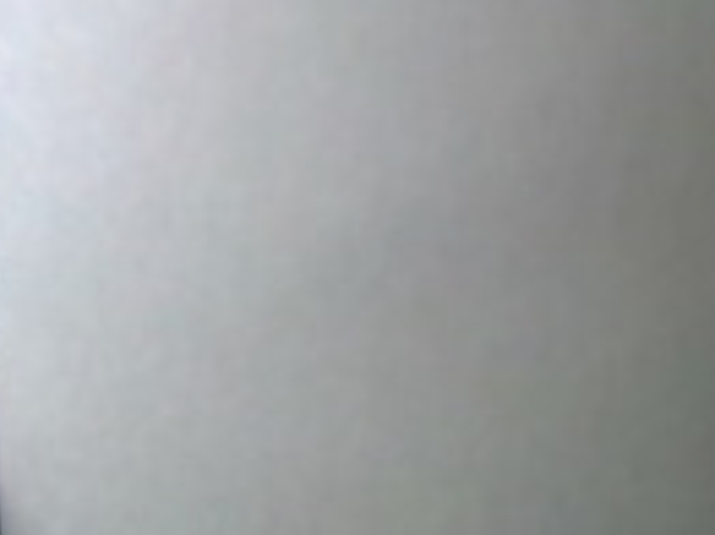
Between the surface at (286, 40) and the surface at (13, 226), how far is it? Tell me briefly.
=> Approximately 2.1 centimeters.
Between the surface at (663, 434) and the surface at (19, 412), how far is it? Tell me briefly.
=> Approximately 3.5 centimeters.
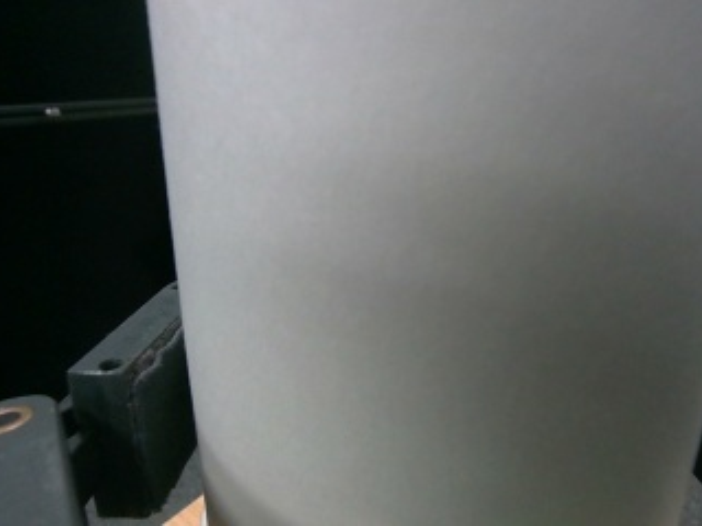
Between the surface at (16, 115) and the surface at (42, 180), how far is it? Tell me briefly.
=> Approximately 14.3 centimeters.
Between the surface at (60, 183) and the surface at (156, 360), how far is it? Tell me briefly.
=> Approximately 125.9 centimeters.
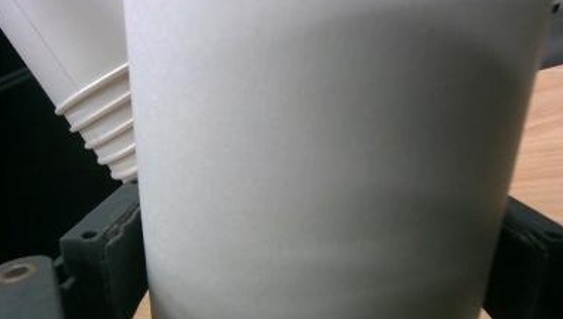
Between the surface at (471, 286) and the surface at (18, 143), how far is it? Tell me briefly.
=> Approximately 148.3 centimeters.
Between the surface at (192, 122) and the surface at (477, 154), how far is it? Tell me briefly.
=> Approximately 4.5 centimeters.
